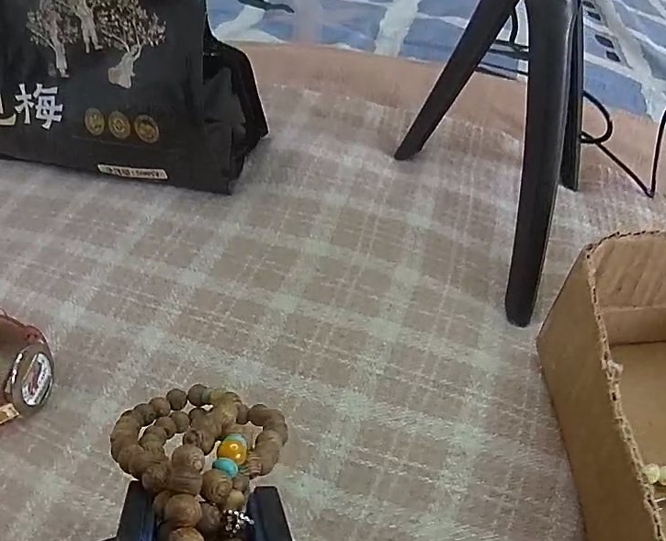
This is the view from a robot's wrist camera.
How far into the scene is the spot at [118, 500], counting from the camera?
~18.6cm
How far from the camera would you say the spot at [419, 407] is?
~22.4cm
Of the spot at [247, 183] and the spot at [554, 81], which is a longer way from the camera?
The spot at [247, 183]
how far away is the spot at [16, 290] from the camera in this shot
~25.8cm
